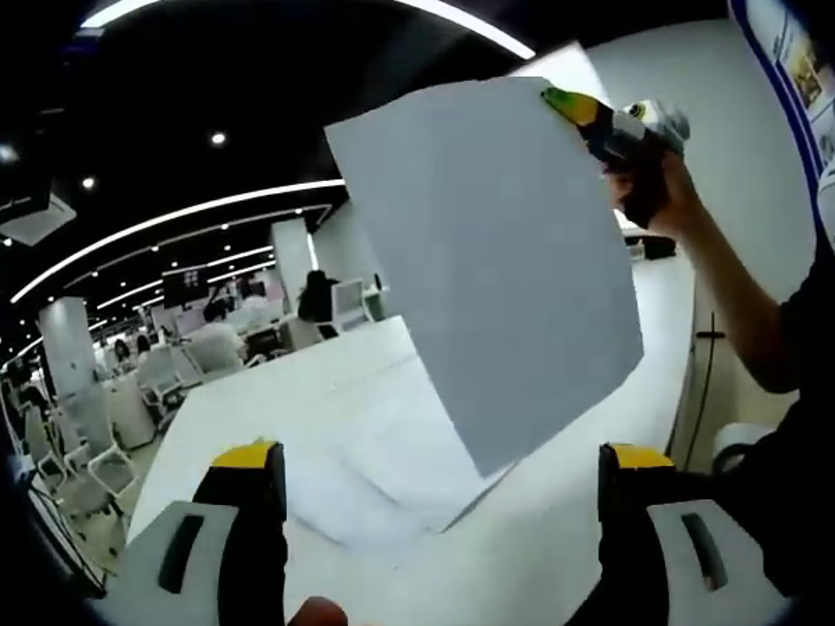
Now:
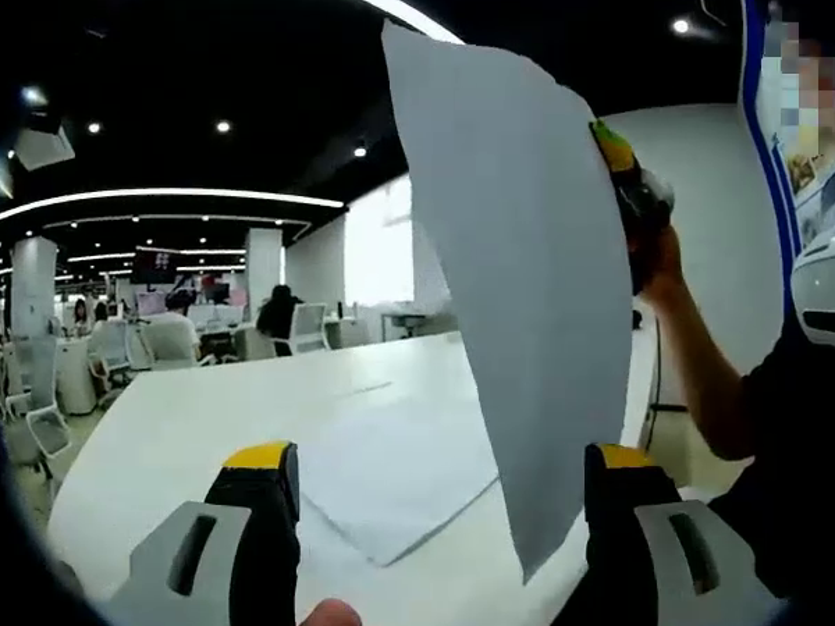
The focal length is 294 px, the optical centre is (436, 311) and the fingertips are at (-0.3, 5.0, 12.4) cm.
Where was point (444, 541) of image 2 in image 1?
[496, 502]
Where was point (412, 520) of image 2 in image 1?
[458, 485]
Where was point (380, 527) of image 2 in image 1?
[432, 495]
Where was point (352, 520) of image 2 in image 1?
[405, 490]
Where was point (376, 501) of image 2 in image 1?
[426, 469]
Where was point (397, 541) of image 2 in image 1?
[448, 510]
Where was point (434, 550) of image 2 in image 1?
[489, 510]
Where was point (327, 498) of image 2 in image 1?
[376, 474]
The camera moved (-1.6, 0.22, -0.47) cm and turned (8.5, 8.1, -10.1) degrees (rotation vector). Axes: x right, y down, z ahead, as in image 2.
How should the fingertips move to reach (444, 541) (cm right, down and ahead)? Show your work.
Same point in image 1: (496, 502)
Lens distortion: too large to triangulate
Depth ≈ 19.7 cm
Right of the camera ≈ 0.7 cm
Down from the camera ≈ 20.0 cm
Offset = (right, down, depth) - fingertips = (0.7, 20.0, 19.7) - (-0.3, 5.0, 12.4) = (1.0, 15.0, 7.3) cm
Between the fingers? no
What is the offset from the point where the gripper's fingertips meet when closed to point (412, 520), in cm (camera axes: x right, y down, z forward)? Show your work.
Same point in image 1: (458, 485)
Lens distortion: too large to triangulate
Depth ≈ 22.4 cm
Right of the camera ≈ -2.3 cm
Down from the camera ≈ 19.7 cm
Offset = (right, down, depth) - fingertips = (-2.3, 19.7, 22.4) - (-0.3, 5.0, 12.4) = (-2.0, 14.7, 10.0) cm
Between the fingers? no
